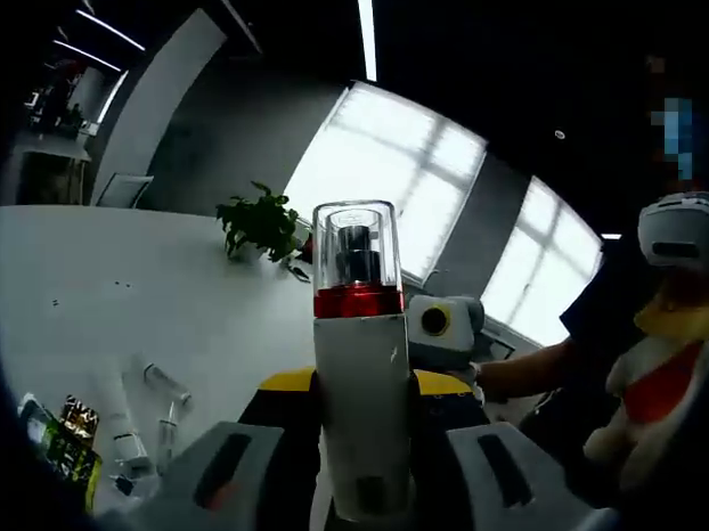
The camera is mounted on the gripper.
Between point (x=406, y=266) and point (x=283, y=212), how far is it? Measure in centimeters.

171.6 cm.

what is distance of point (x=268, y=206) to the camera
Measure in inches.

37.3 in.

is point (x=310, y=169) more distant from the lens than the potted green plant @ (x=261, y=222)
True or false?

True.

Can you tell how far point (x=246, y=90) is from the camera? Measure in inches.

90.6 in.

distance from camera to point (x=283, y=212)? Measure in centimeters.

106.0 cm.

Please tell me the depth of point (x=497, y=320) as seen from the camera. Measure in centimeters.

245.4 cm.

